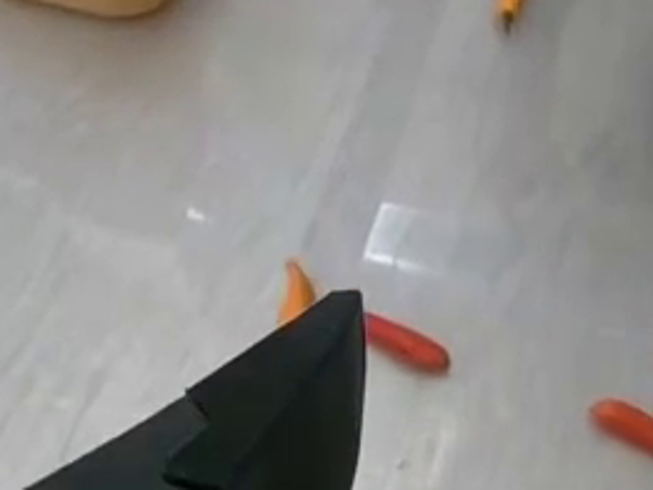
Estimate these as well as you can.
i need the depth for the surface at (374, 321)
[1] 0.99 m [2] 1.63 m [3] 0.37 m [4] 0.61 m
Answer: 3
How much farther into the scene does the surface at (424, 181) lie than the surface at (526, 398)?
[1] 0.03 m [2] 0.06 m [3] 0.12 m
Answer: 2
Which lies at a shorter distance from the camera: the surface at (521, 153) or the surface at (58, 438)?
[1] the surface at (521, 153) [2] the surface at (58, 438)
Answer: 2
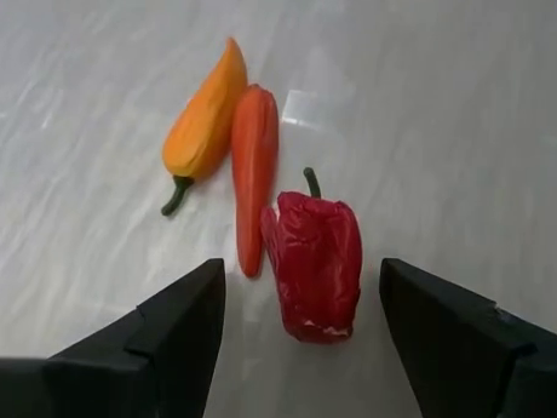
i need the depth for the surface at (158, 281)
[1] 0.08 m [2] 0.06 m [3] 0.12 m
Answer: 3
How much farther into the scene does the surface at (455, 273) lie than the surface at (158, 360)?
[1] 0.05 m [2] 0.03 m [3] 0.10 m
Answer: 1
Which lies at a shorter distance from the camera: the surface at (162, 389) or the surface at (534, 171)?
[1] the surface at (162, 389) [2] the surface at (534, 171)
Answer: 1
